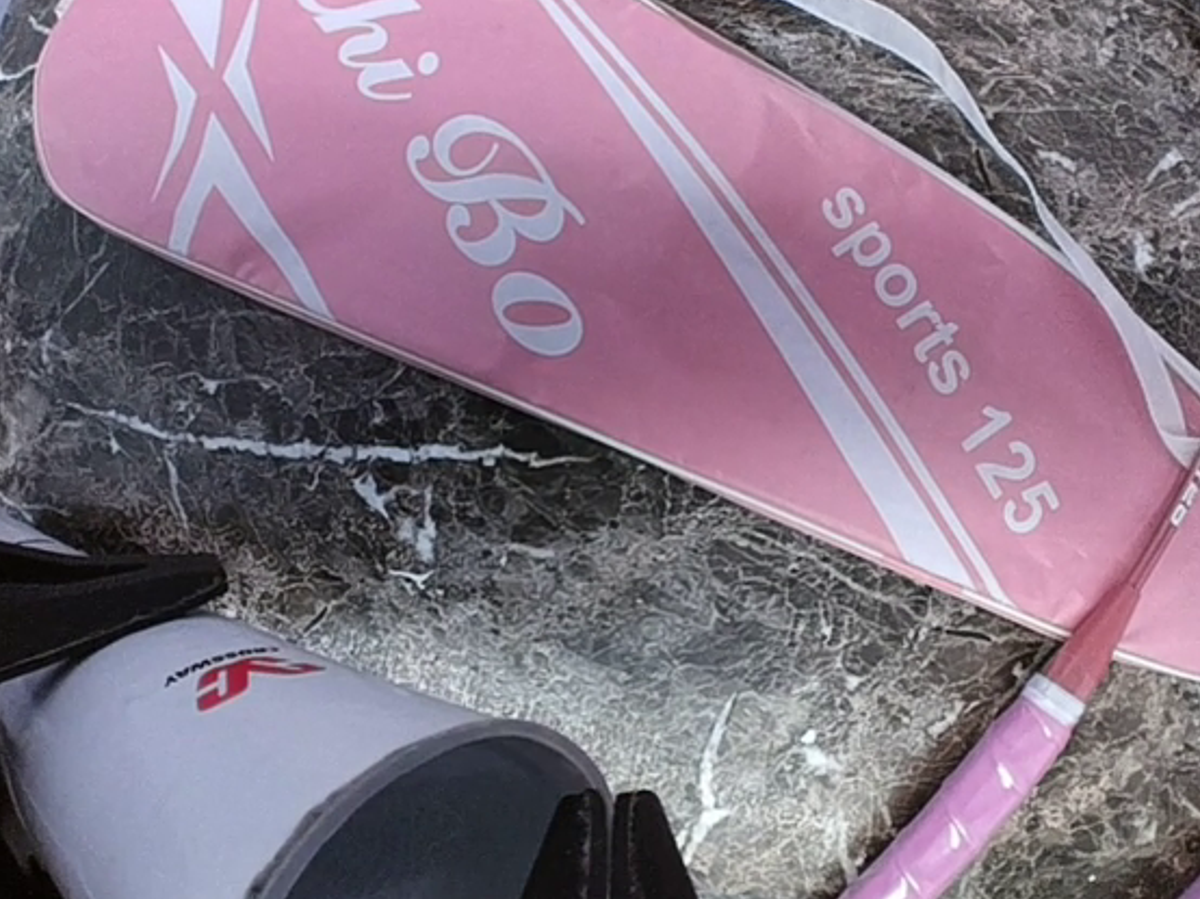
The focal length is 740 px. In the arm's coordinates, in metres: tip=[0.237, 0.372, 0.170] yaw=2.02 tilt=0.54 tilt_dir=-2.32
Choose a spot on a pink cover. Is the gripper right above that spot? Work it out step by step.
Pink cover: at (438, 141)
Spot straight below the gripper: (707, 621)
Gap right in the picture ≈ -0.097 m
Gap up in the picture ≈ 0.178 m
Picture right, in the arm's axes = (cos(yaw), sin(yaw)) = (cos(2.02), sin(2.02)) = (-0.434, 0.901)
Picture up, in the arm's axes = (-sin(yaw), cos(yaw)) = (-0.901, -0.434)
Move = gap right * picture right + gap up * picture up = -0.097 * (-0.434, 0.901) + 0.178 * (-0.901, -0.434) = (-0.118, -0.165) m
Target = tip + move = (0.237, 0.372) + (-0.118, -0.165) = (0.119, 0.207) m
Distance to move = sqrt((-0.118)^2 + (-0.165)^2) = 0.203 m
Lined up (within 0.02 m)? 0.203 >= 0.02, so no
